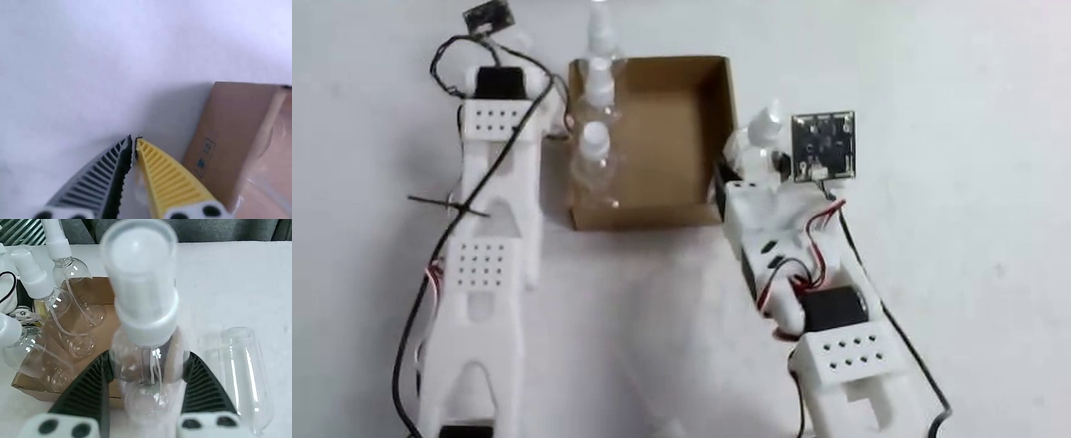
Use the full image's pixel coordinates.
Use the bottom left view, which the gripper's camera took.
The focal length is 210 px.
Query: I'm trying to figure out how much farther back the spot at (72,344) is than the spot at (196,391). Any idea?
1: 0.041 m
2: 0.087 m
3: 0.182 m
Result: 3
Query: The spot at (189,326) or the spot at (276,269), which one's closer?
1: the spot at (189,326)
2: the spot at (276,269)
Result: 1
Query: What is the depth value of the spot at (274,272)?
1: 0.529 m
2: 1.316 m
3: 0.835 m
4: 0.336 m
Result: 4
